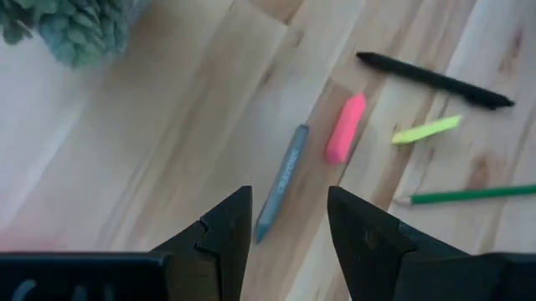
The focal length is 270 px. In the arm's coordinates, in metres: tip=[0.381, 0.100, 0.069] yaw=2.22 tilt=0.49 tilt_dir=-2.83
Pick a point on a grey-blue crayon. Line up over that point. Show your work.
Grey-blue crayon: pixel (272, 205)
Going straight down, the gripper lands at: (264, 192)
Gap right in the picture: about 0.006 m
Gap up in the picture: about -0.008 m
Picture right, in the arm's axes = (cos(yaw), sin(yaw)) = (cos(2.22), sin(2.22)) = (-0.605, 0.797)
Picture up, in the arm's axes = (-sin(yaw), cos(yaw)) = (-0.797, -0.605)
Move = gap right * picture right + gap up * picture up = 0.006 * (-0.605, 0.797) + (-0.008) * (-0.797, -0.605) = (0.003, 0.010) m
Goal = tip + move = (0.381, 0.100) + (0.003, 0.010) = (0.384, 0.110) m
Distance to move = sqrt(0.003^2 + 0.010^2) = 0.010 m
Lined up before moving (within 0.02 m)? 0.010 < 0.02, so yes
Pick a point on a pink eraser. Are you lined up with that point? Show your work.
Pink eraser: pixel (339, 145)
Going straight down, the gripper lands at: (264, 192)
Gap right in the picture: about 0.054 m
Gap up in the picture: about 0.034 m
Picture right, in the arm's axes = (cos(yaw), sin(yaw)) = (cos(2.22), sin(2.22)) = (-0.605, 0.797)
Picture up, in the arm's axes = (-sin(yaw), cos(yaw)) = (-0.797, -0.605)
Move = gap right * picture right + gap up * picture up = 0.054 * (-0.605, 0.797) + 0.034 * (-0.797, -0.605) = (-0.060, 0.022) m
Goal = tip + move = (0.381, 0.100) + (-0.060, 0.022) = (0.321, 0.122) m
Distance to move = sqrt((-0.060)^2 + 0.022^2) = 0.064 m
Lined up (within 0.02 m)? 0.064 >= 0.02, so no
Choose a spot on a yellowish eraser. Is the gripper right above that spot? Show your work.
Yellowish eraser: pixel (417, 133)
Going straight down, the gripper lands at: (264, 192)
Gap right in the picture: about 0.111 m
Gap up in the picture: about 0.042 m
Picture right, in the arm's axes = (cos(yaw), sin(yaw)) = (cos(2.22), sin(2.22)) = (-0.605, 0.797)
Picture up, in the arm's axes = (-sin(yaw), cos(yaw)) = (-0.797, -0.605)
Move = gap right * picture right + gap up * picture up = 0.111 * (-0.605, 0.797) + 0.042 * (-0.797, -0.605) = (-0.101, 0.063) m
Goal = tip + move = (0.381, 0.100) + (-0.101, 0.063) = (0.280, 0.163) m
Distance to move = sqrt((-0.101)^2 + 0.063^2) = 0.119 m
Lined up (within 0.02 m)? 0.119 >= 0.02, so no
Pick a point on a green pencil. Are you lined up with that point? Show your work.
Green pencil: pixel (434, 197)
Going straight down, the gripper lands at: (264, 192)
Gap right in the picture: about 0.136 m
Gap up in the picture: about -0.006 m
Picture right, in the arm's axes = (cos(yaw), sin(yaw)) = (cos(2.22), sin(2.22)) = (-0.605, 0.797)
Picture up, in the arm's axes = (-sin(yaw), cos(yaw)) = (-0.797, -0.605)
Move = gap right * picture right + gap up * picture up = 0.136 * (-0.605, 0.797) + (-0.006) * (-0.797, -0.605) = (-0.077, 0.112) m
Goal = tip + move = (0.381, 0.100) + (-0.077, 0.112) = (0.304, 0.212) m
Distance to move = sqrt((-0.077)^2 + 0.112^2) = 0.136 m
Lined up (within 0.02 m)? 0.136 >= 0.02, so no
